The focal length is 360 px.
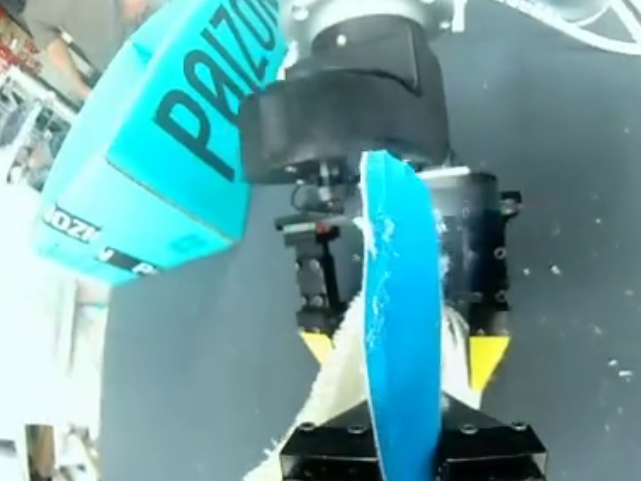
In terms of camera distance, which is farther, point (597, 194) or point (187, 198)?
point (187, 198)

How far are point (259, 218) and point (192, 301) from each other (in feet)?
0.350

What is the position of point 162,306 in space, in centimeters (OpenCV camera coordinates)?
(-17.9, 6.8, 36.9)

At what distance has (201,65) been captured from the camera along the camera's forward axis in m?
0.304

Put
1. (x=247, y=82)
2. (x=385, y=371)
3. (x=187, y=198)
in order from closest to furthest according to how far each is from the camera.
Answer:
(x=385, y=371)
(x=187, y=198)
(x=247, y=82)

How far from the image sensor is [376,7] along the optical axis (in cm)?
13.0

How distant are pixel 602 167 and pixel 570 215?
0.047 m

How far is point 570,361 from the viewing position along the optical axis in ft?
0.510

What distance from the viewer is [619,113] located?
0.619ft

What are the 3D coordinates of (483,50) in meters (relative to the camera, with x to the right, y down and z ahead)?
(0.141, -0.184, 0.279)

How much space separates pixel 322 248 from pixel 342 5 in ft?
0.423

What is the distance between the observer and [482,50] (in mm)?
280

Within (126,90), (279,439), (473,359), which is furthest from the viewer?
(126,90)

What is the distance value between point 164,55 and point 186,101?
49 millimetres

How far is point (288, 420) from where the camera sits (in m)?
0.237

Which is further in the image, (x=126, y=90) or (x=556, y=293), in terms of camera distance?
(x=126, y=90)

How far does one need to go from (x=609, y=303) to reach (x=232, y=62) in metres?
0.397

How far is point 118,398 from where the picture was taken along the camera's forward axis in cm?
37.0

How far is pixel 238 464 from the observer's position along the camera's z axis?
24.5 cm

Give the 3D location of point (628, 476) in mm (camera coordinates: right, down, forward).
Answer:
(158, 131, 108)

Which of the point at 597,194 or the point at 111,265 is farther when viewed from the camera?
the point at 111,265

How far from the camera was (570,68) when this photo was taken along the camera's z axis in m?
0.225

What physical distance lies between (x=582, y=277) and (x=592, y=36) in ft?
0.811
